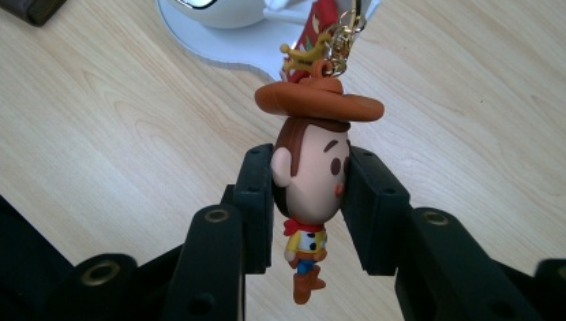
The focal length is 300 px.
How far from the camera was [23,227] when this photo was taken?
333 mm

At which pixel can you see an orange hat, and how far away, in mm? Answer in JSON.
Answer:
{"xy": [321, 101], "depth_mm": 85}

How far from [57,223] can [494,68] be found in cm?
46.1

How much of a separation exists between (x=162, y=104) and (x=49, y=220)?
154mm

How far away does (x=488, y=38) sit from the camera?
306mm

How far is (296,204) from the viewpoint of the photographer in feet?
0.31

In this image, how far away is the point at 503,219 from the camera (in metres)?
0.29

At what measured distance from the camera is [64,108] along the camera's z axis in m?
0.29

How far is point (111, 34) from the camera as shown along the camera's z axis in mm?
303

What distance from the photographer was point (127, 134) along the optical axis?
0.956ft

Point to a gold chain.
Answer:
[344, 37]

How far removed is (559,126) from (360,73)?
0.685 feet

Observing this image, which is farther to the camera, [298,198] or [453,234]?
[298,198]

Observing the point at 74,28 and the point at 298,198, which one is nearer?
the point at 298,198

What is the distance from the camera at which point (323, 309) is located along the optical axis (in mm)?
275

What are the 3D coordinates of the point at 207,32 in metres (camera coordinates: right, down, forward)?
(-0.073, -0.126, 0.289)

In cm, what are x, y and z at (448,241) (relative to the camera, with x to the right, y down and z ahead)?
(3.6, 1.8, 6.4)

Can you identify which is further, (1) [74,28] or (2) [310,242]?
(1) [74,28]

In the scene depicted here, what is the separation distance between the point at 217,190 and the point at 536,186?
0.32 m
